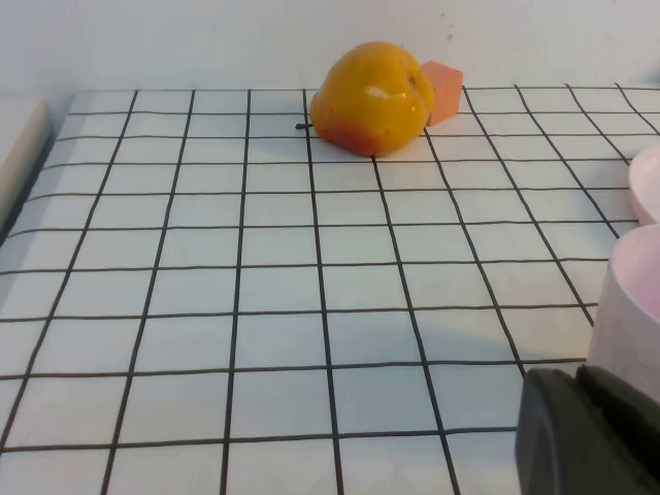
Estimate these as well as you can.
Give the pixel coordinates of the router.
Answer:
Not in the image.
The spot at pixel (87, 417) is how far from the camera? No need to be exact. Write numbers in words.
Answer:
Twelve inches.
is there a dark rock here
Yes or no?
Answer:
No.
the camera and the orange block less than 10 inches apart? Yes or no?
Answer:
No.
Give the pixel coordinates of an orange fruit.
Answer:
(371, 98)
